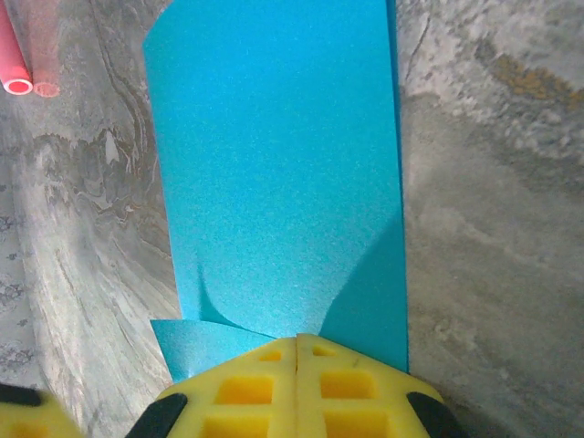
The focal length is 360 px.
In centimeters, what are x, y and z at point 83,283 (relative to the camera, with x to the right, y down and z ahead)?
(-17.0, 5.2, 28.6)

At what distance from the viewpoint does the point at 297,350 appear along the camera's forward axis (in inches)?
3.20

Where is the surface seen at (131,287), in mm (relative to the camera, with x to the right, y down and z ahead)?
(-90, 38, 198)

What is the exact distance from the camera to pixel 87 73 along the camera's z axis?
8.15 inches

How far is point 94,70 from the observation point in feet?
0.65

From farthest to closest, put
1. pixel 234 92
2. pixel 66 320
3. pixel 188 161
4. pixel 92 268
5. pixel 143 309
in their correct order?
pixel 66 320
pixel 92 268
pixel 143 309
pixel 188 161
pixel 234 92

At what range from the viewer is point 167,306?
16.4 centimetres

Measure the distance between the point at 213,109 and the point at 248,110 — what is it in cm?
1.8

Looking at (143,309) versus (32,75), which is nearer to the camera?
(143,309)

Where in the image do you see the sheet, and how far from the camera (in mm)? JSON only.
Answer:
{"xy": [275, 164], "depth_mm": 96}

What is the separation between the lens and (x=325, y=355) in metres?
0.08

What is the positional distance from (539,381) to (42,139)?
1.326 feet

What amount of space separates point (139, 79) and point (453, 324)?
154 mm

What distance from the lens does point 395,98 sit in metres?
0.07

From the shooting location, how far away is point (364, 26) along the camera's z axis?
0.233ft

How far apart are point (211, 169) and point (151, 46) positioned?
6.3 cm

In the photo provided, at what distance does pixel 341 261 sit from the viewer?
8.3 cm

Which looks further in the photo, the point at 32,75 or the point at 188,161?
the point at 32,75
